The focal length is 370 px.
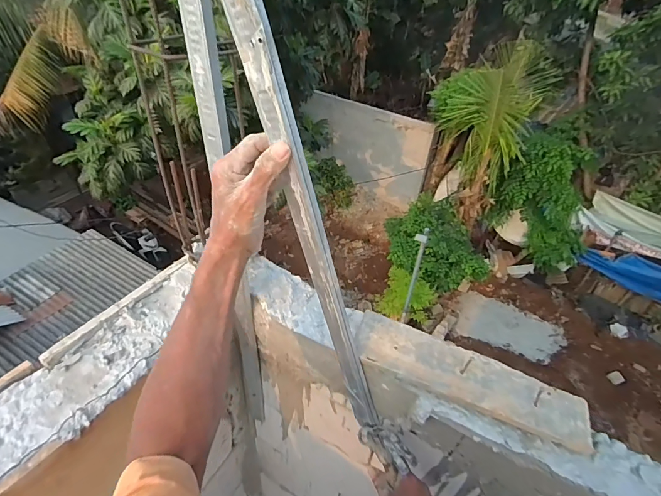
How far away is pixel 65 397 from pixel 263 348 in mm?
314

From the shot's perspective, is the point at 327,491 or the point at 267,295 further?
the point at 327,491

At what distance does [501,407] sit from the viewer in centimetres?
48.8

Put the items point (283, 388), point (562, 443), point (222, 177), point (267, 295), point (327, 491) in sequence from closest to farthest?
point (222, 177) < point (562, 443) < point (267, 295) < point (283, 388) < point (327, 491)

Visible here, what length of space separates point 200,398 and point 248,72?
302mm

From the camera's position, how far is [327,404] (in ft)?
2.28

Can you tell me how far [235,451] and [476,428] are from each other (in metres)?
0.71

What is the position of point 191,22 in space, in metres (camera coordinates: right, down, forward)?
(-0.132, -0.213, 0.352)

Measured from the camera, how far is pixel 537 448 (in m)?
0.47

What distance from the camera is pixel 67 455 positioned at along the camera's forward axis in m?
0.45

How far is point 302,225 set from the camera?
1.294ft

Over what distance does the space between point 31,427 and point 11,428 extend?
22 mm

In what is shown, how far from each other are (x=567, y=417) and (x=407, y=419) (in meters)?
0.21

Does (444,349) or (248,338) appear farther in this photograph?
(248,338)

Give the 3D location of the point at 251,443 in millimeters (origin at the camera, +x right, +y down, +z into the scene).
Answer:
(-214, 526, 1001)

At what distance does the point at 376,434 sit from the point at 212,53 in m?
0.55

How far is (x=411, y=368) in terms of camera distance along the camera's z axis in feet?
1.72

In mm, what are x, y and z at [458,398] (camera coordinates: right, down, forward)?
(169, 200, 496)

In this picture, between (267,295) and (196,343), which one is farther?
(267,295)

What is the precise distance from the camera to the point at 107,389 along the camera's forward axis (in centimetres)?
48.5

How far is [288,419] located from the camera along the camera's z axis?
0.82m

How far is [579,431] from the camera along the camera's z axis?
0.47m

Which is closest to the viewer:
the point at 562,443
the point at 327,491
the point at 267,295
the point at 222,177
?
the point at 222,177
